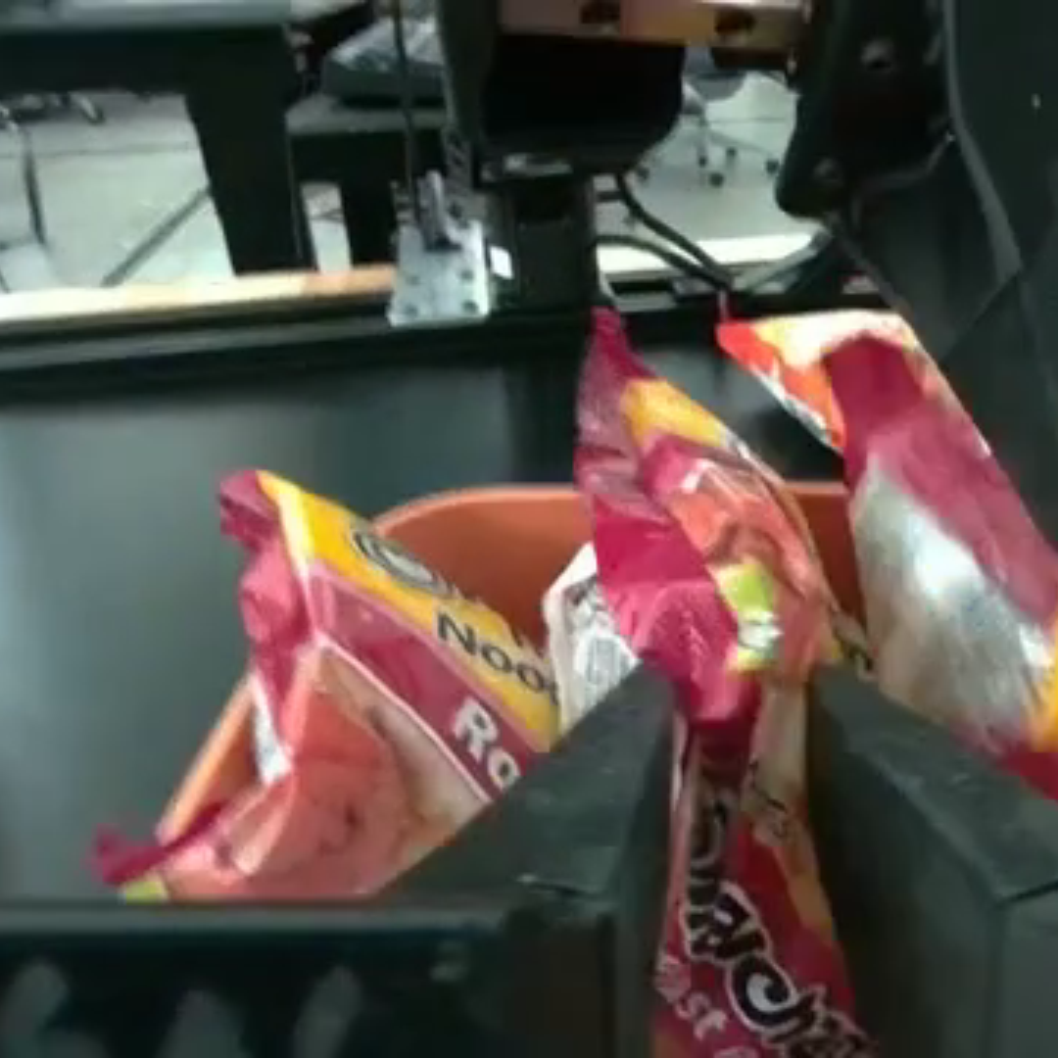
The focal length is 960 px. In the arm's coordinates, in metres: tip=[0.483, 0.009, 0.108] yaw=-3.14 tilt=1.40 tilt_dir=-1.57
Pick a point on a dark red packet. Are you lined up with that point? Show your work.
Dark red packet: at (718, 592)
Spot straight below the gripper: (740, 703)
Error right in the image: about -0.002 m
Error up in the image: about 0.005 m
Image right, in the arm's axes = (cos(yaw), sin(yaw)) = (cos(-3.14), sin(-3.14)) = (-1.000, -0.002)
Image up, in the arm's axes = (-sin(yaw), cos(yaw)) = (0.002, -1.000)
Move = error right * image right + error up * image up = -0.002 * (-1.000, -0.002) + 0.005 * (0.002, -1.000) = (0.002, -0.005) m
Target = tip + move = (0.483, 0.009) + (0.002, -0.005) = (0.485, 0.004) m
Length of the move = sqrt(0.002^2 + (-0.005)^2) = 0.005 m
Lined up (within 0.02 m)? 0.005 < 0.02, so yes
